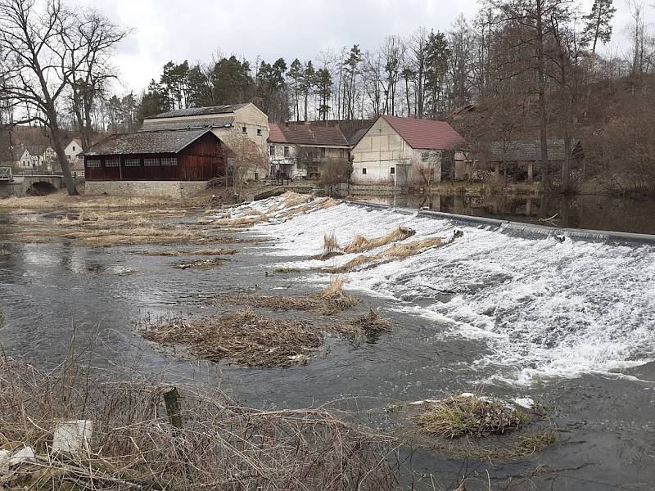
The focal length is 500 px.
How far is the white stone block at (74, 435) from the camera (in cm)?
331.4
